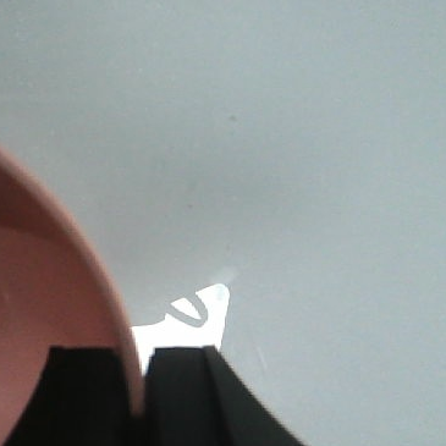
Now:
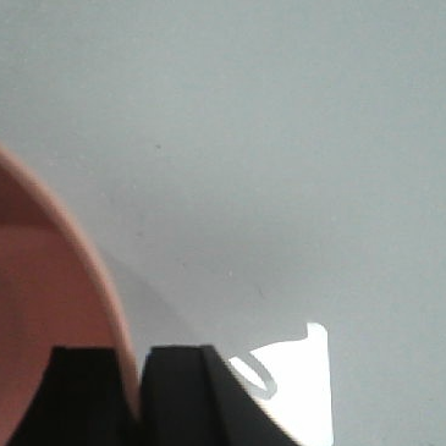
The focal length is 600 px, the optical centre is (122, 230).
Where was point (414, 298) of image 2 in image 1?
[437, 331]
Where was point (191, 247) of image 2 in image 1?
[234, 235]
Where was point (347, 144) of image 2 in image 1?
[419, 163]
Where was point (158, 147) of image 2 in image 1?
[227, 120]
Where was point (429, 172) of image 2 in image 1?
out of view
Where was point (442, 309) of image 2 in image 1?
out of view
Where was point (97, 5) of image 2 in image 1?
out of view
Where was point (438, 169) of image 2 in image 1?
out of view
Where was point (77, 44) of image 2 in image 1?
out of view
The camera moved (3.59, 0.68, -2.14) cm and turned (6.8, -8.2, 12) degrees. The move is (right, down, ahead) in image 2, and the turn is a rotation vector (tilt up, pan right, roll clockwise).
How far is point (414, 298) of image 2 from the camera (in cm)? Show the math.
Match in image 1: (437, 331)
Lens distortion: small
Without the rotation = (437, 331) rotated by (-6.8, 8.2, -12) degrees = (589, 333)
Shift in x = 589 - 414 = 175 px
Pixels from centre = 589 - 122 = 467 px
Depth = (focal length * move right - pixels from centre * move ahead) / shift = (600 * 3.59 - 467 * (-2.14)) / 175 = (2154 - (-999.38)) / 175 = 3153.38 / 175 = 18.0 cm
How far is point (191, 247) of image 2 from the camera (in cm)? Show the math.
Match in image 1: (234, 235)
Lens distortion: small
Without the rotation = (234, 235) rotated by (-6.8, 8.2, -12) degrees = (332, 274)
Shift in x = 332 - 191 = 141 px
Pixels from centre = 332 - 122 = 210 px
Depth = (focal length * move right - pixels from centre * move ahead) / shift = (600 * 3.59 - 210 * (-2.14)) / 141 = (2154 - (-449.4)) / 141 = 2603.4 / 141 = 18.5 cm
